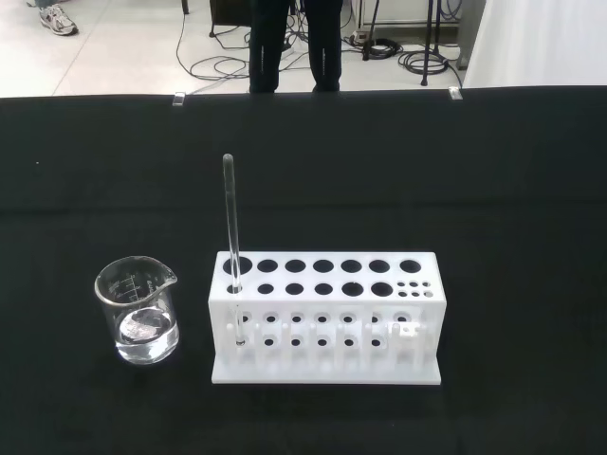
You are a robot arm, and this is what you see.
Which one is closer to the lens, point <353, 169> or the rod at <230, 228>, in this image? the rod at <230, 228>
Okay, point <179, 136> versus the rack at <327, 317>: which one's closer to the camera? the rack at <327, 317>
Quick one: point <233, 360> or point <383, 144>, which is farther out from the camera? point <383, 144>
